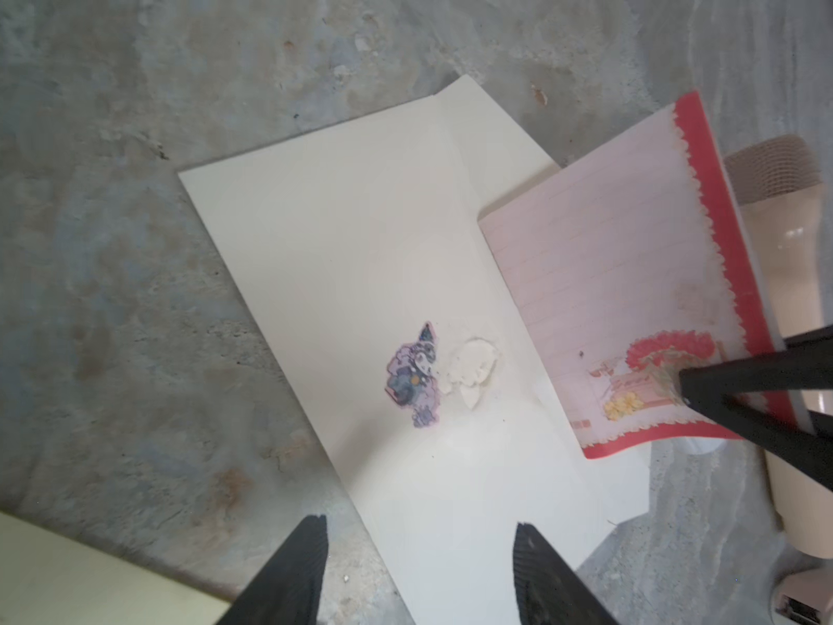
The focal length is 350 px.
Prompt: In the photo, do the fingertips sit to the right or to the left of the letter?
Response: Left.

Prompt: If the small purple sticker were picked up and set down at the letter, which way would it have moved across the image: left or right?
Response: Right.

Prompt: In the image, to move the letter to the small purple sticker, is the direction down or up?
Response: Down.

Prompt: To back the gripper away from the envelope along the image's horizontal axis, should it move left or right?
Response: Right.

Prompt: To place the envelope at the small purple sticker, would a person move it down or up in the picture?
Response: Down.

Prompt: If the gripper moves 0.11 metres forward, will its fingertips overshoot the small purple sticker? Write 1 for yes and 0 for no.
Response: 1

